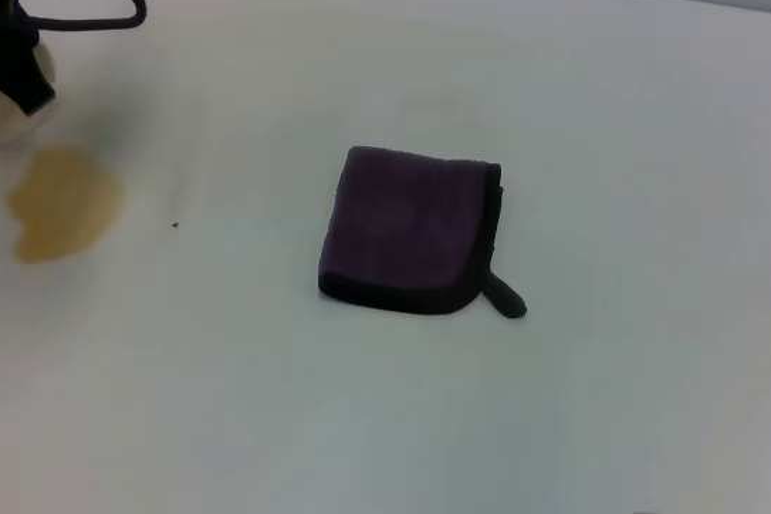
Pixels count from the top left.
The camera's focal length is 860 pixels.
[request] Would the tea stain sit on the right once the photo is rotated through 180 degrees?
[reply] Yes.
[request] If I push the tea stain from its left side, will it move away from the centre or toward the centre of the photo?
[reply] Toward the centre.
